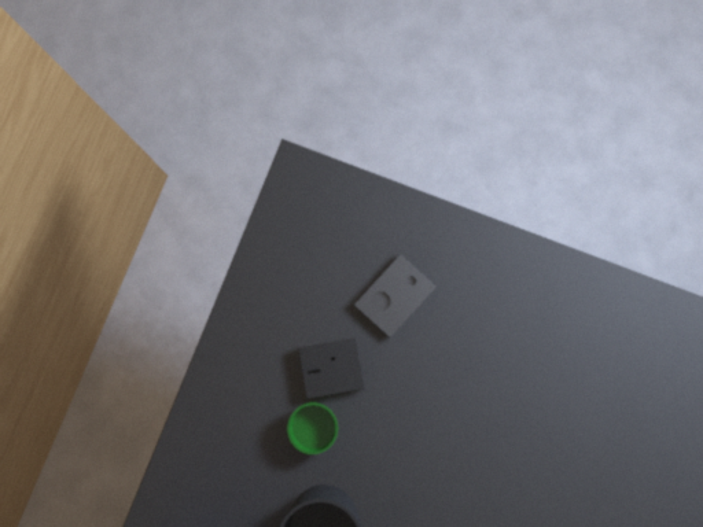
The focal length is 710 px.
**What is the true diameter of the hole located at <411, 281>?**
~1.2 cm

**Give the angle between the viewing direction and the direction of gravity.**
~7 degrees

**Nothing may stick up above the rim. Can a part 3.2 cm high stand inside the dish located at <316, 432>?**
no

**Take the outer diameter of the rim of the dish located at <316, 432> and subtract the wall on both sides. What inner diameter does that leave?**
~5.3 cm

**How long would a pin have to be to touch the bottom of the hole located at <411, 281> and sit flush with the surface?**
~0.4 cm

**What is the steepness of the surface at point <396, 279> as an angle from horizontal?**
~0 degrees

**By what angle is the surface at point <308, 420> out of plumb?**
~90 degrees

